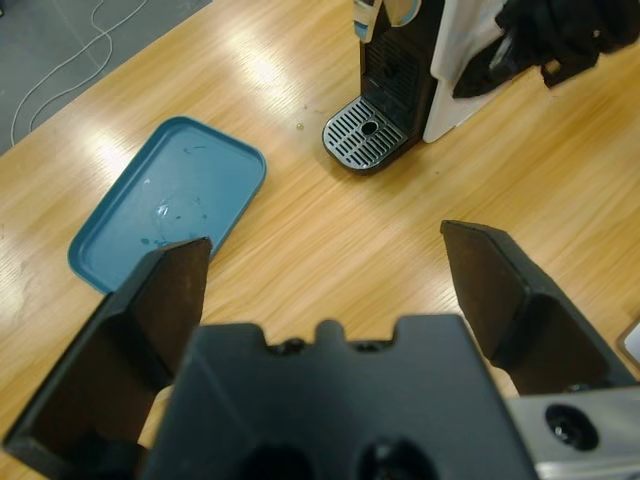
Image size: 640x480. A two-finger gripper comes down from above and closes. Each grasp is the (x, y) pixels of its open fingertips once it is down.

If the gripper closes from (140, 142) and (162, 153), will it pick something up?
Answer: Yes

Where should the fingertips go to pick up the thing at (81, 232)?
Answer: [[124, 166], [143, 176]]

